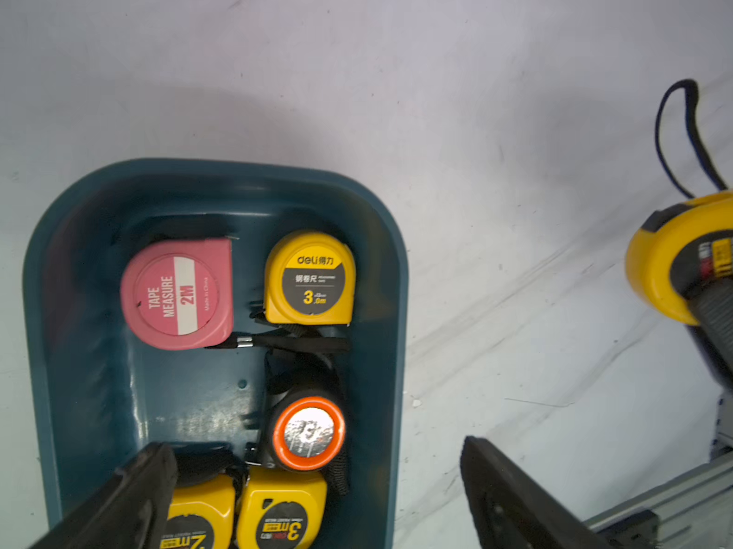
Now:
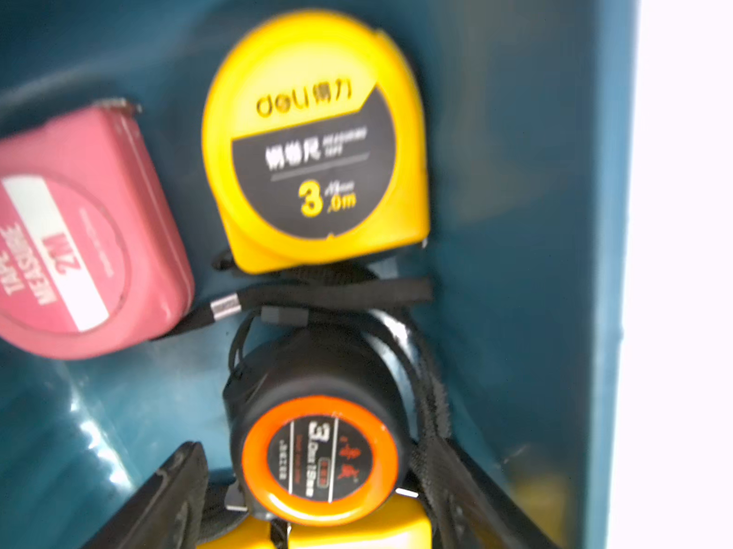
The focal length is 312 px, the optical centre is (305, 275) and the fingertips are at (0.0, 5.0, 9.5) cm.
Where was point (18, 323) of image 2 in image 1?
[146, 323]
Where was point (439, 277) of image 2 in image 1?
[350, 342]
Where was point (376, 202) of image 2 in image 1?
[333, 304]
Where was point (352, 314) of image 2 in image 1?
[309, 354]
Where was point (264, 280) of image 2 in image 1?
[271, 329]
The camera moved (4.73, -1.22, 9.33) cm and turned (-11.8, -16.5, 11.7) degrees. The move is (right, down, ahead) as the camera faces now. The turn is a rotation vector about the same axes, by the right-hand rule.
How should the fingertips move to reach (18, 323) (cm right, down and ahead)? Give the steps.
In image 1: (146, 323)
Lens distortion: small
With the camera's turn undone = (146, 323) rotated by (11.8, 16.5, -11.7) degrees = (254, 276)
Shift in x = 254 - 18 = 236 px
Pixels from centre = 254 - 305 = -51 px
Depth = (focal length × move right - pixels from centre × move ahead) / shift = (312 × 4.73 - (-51) × 9.33) / 236 = (1475.76 - (-475.83)) / 236 = 1951.59 / 236 = 8.3 cm
Right of the camera = (x - centre x) × depth / focal length = (18 - 305) × 8.3 / 312 = -7.6 cm
Down from the camera = (y - centre y) × depth / focal length = (323 - 275) × 8.3 / 312 = 1.3 cm
From the fingertips = (right, down, depth) - fingertips = (-7.6, 1.3, 8.3) - (0.0, 5.0, 9.5) = (-7.6, -3.7, -1.2) cm
Between the fingers? no
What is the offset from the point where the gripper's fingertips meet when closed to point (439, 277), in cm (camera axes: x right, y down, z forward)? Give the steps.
In image 1: (350, 342)
Lens distortion: small, but non-square pixels can throw off triangulation
Estimated depth ≈ 9.2 cm
Right of the camera = (x - centre x) × depth / focal length = (439 - 305) × 9.2 / 312 = 4.0 cm
Down from the camera = (y - centre y) × depth / focal length = (277 - 275) × 9.2 / 312 = 0.1 cm
From the fingertips = (right, down, depth) - fingertips = (4.0, 0.1, 9.2) - (0.0, 5.0, 9.5) = (4.0, -4.9, -0.3) cm
Between the fingers? no
